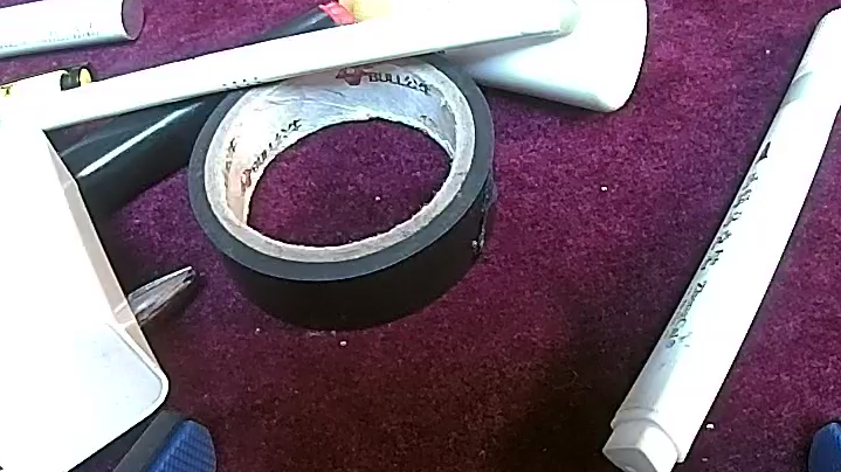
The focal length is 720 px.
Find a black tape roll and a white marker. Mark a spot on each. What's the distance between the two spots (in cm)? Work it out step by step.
Black tape roll: pixel (363, 283), depth ≈ 11.5 cm
White marker: pixel (682, 377), depth ≈ 11.0 cm
Gap in the image plane ≈ 5.3 cm
Depth gap = 11.5 − 11.0 = 0.5 cm
Distance = √(gap in the image plane² + depth gap²) = √(5.3² + 0.5²) = 5.3 cm
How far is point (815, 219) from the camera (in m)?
0.14
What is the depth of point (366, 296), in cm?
11.8
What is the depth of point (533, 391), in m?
0.12
